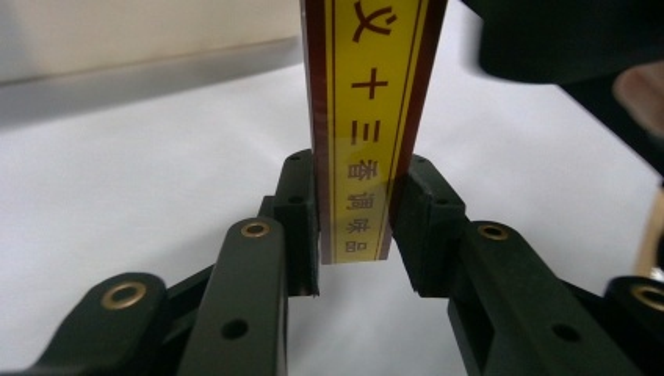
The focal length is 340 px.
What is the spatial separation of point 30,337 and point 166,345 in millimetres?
82

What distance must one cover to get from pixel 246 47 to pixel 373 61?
176 mm

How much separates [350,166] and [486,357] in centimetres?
5.1

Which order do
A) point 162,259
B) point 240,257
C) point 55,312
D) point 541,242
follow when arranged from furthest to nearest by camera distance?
point 541,242
point 162,259
point 55,312
point 240,257

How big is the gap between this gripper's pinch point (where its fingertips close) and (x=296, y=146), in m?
0.086

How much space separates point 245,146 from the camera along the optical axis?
176mm

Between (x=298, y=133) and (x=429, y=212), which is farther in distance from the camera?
(x=298, y=133)

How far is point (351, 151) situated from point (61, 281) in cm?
11.2

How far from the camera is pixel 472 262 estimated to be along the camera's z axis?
0.234 ft

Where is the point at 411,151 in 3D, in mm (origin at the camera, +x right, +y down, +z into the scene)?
(19, -9, 84)

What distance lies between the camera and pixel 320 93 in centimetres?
7.1

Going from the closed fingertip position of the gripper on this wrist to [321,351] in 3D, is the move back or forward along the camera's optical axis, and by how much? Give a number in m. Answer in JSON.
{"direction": "forward", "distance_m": 0.024}

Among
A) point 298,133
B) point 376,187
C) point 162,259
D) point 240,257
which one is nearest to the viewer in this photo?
point 240,257

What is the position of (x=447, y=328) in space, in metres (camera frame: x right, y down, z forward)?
(0.055, 0.067, 0.162)

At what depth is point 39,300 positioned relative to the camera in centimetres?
11.2

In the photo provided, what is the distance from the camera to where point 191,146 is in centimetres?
16.5

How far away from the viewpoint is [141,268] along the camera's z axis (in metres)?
0.128

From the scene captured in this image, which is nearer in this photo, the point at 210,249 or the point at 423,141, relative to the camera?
the point at 210,249

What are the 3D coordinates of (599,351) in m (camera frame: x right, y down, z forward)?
(0.038, 0.023, 0.048)

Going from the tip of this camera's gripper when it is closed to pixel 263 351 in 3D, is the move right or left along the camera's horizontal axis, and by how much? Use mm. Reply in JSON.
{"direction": "left", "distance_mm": 19}

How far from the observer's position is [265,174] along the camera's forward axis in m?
0.171

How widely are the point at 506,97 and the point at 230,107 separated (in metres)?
0.254

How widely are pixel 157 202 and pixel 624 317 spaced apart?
152mm

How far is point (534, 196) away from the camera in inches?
9.65

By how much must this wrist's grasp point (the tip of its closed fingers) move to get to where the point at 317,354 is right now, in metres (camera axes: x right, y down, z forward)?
(-0.016, 0.064, 0.023)

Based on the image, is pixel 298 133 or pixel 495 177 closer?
pixel 298 133

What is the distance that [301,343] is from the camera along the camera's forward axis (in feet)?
0.441
